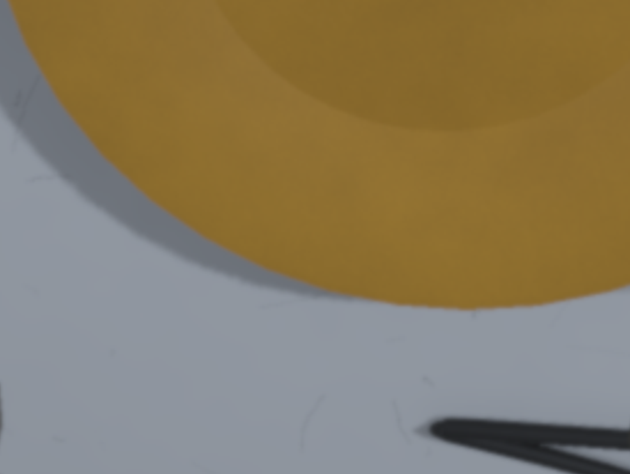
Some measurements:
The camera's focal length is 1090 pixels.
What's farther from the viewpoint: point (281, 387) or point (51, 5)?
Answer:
Point (281, 387)
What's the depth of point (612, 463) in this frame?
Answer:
289 mm
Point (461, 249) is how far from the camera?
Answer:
239 mm
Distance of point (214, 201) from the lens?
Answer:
240 mm
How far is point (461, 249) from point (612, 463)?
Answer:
85 mm
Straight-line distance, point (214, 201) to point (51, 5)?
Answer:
56 mm
